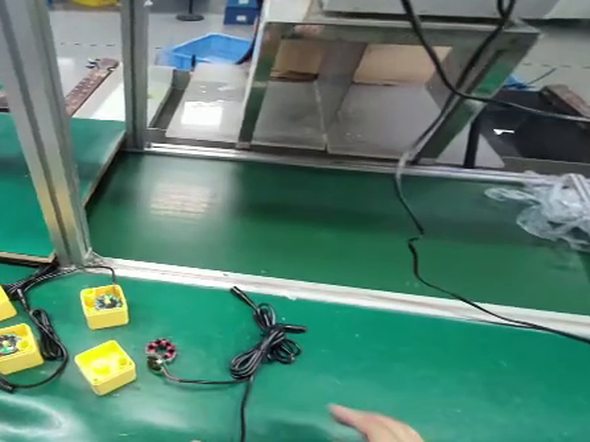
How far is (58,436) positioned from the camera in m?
0.343

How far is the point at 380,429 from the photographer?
35.9cm

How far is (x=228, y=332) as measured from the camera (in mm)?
519

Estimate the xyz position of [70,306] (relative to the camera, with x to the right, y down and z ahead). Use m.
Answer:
(-0.290, 0.151, 0.487)

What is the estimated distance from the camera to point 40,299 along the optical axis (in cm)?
48.3

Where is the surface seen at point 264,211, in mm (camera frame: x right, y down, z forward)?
(-64, -24, 879)

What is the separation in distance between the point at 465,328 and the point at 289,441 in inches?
12.50

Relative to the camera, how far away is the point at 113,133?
845 mm

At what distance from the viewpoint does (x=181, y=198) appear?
809 mm

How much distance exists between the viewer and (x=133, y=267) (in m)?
0.589

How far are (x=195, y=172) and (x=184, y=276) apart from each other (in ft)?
1.218

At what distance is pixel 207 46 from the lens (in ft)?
5.900

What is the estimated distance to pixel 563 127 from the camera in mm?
1550

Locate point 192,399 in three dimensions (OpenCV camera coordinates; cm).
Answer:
(-10.5, 26.2, 43.2)
